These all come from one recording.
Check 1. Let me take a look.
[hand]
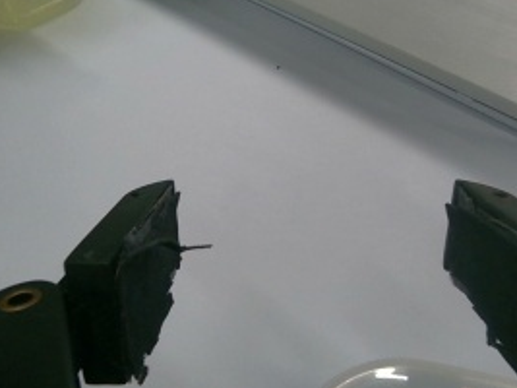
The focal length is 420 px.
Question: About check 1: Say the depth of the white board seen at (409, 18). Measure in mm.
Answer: 250

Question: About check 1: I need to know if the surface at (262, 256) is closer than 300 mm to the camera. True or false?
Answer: true

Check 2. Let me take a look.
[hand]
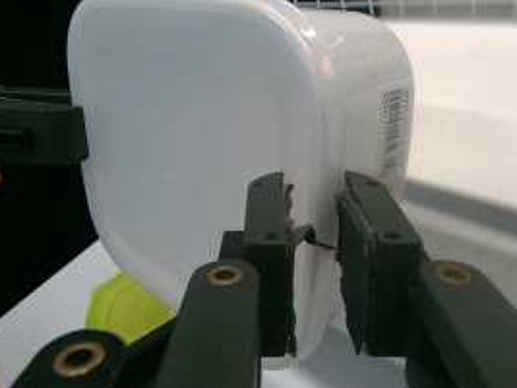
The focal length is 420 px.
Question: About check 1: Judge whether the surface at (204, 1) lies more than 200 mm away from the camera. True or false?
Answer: true

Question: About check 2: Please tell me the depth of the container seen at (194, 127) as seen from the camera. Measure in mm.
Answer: 149

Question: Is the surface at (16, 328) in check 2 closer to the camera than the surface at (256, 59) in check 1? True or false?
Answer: false

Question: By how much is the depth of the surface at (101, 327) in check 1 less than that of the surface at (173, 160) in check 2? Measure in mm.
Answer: 96

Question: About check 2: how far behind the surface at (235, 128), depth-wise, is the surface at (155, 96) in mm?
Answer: 29

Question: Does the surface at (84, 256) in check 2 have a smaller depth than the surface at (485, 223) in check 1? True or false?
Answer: false

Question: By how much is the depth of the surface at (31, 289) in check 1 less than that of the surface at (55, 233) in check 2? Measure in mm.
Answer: 1092

